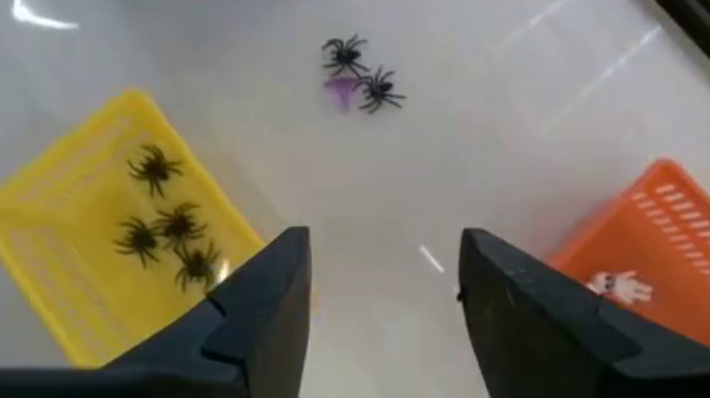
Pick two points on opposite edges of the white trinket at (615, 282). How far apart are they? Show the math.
Physical span ≈ 3.7 cm
Edge pixels: (596, 274), (650, 296)
Span in the image = sqrt((650 - 596)^2 + (296 - 274)^2) = 58 px
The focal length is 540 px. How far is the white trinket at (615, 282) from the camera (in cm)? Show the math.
Depth = focal length * physical span / span in the image = 540 * 3.7 / 58 = 34.4 cm
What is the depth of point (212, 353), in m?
0.06
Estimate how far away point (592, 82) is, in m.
0.36
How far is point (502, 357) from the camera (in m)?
0.09
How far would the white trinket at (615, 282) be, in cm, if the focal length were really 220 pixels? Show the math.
Depth = focal length * physical span / span in the image = 220 * 3.7 / 58 = 14.0 cm
